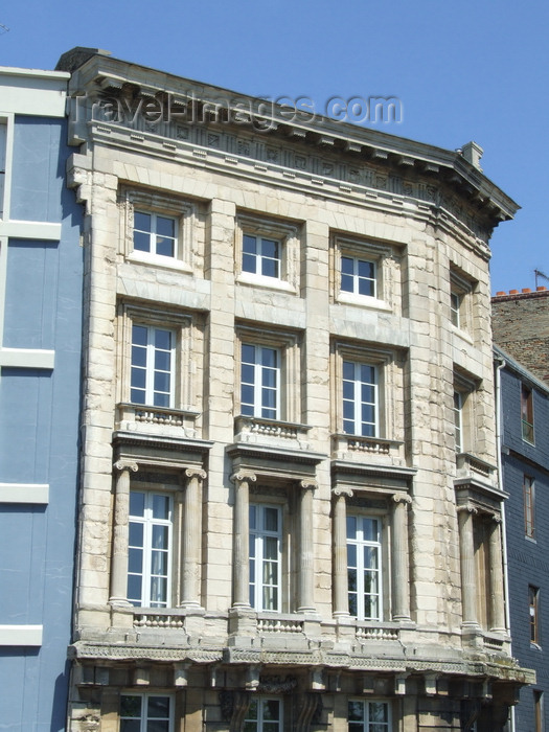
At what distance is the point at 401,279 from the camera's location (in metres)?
34.0

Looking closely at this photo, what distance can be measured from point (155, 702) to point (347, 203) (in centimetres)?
1292

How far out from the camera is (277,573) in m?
30.2

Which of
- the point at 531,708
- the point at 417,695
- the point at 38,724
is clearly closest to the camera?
the point at 38,724

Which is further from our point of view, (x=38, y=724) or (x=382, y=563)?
(x=382, y=563)

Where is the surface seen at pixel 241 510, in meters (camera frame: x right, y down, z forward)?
(-0.72, 3.11, 29.09)

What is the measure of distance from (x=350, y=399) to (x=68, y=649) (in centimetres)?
952

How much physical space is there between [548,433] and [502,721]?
10.8 metres

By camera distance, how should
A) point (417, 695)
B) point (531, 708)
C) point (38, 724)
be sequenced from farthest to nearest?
point (531, 708) > point (417, 695) > point (38, 724)

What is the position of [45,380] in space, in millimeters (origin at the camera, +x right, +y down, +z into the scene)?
(-4740, 292, 28031)

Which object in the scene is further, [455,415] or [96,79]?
[455,415]

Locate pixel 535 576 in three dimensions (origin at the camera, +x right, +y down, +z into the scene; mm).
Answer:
(7613, 6136, 39438)

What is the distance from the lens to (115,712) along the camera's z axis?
88.6 feet

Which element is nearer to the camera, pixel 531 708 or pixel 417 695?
pixel 417 695

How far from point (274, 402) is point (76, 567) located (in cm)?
670

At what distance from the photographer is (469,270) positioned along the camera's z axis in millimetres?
36531

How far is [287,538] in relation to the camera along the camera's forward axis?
3034 cm

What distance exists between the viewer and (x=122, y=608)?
27.3 m

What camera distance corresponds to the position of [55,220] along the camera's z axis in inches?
1144

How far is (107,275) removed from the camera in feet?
95.1

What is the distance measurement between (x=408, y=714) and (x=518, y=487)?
10.3 meters

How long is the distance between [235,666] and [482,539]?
9.52 m

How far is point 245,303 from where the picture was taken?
30.9 meters
